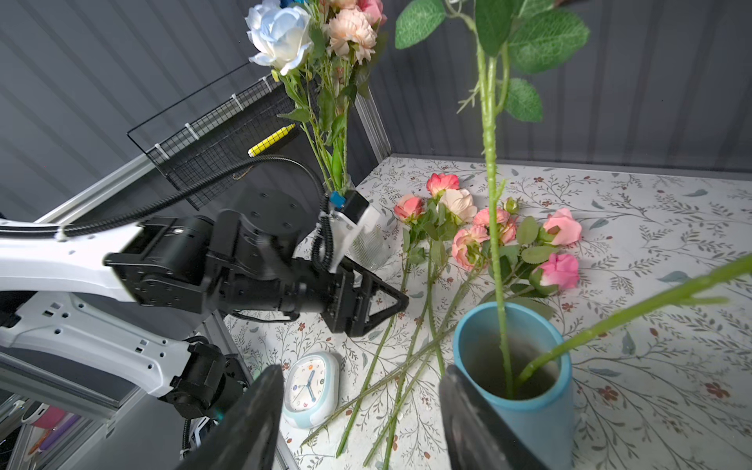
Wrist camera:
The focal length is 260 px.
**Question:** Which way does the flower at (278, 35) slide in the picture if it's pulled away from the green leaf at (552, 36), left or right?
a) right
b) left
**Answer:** b

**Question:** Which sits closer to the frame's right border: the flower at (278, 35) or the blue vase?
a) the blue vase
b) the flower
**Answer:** a

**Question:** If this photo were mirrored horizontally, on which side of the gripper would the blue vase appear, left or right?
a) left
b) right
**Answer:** a

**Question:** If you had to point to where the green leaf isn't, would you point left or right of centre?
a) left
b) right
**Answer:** a

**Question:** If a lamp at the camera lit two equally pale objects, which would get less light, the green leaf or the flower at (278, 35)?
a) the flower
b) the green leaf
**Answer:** a

